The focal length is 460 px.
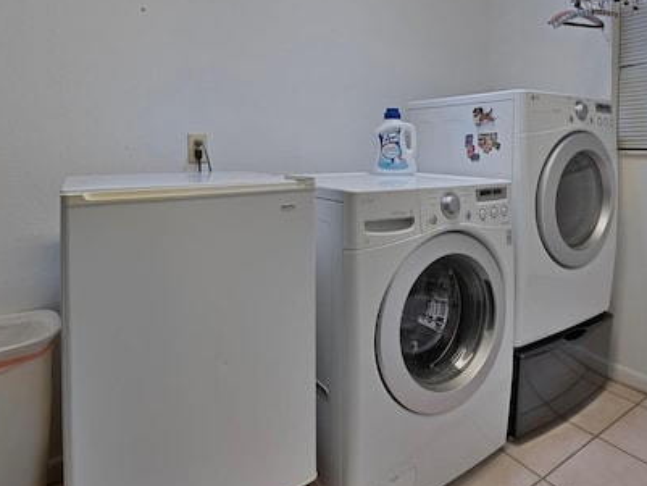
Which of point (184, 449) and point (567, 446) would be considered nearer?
point (184, 449)

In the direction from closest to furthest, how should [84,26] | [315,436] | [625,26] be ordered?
1. [315,436]
2. [84,26]
3. [625,26]

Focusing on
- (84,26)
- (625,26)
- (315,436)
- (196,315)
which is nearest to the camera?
(196,315)

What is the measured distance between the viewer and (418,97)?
7.45 ft

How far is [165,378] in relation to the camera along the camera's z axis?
41.4 inches

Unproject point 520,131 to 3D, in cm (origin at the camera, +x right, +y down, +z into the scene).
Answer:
(70, -39, 154)

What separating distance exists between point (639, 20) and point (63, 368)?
7.66 feet

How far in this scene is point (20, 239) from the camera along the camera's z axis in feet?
5.03

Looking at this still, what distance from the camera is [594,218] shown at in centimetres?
184

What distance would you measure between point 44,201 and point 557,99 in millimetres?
1761

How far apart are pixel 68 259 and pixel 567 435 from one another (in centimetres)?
175

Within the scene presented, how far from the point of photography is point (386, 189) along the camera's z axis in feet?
3.97

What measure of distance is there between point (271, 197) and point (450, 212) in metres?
0.52

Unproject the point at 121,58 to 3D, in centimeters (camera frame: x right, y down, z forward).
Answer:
(-64, -60, 160)

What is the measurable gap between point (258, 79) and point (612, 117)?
1.49 metres

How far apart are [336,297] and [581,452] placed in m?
1.15

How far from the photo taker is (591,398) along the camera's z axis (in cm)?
189

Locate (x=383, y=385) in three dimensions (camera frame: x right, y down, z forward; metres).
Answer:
(0.17, 0.39, 1.26)

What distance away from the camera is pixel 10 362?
51.5 inches

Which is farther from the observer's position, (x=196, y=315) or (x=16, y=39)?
(x=16, y=39)

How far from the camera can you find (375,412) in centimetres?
126

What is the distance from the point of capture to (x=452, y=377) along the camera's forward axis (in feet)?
4.72

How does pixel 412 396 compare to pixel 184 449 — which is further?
pixel 412 396
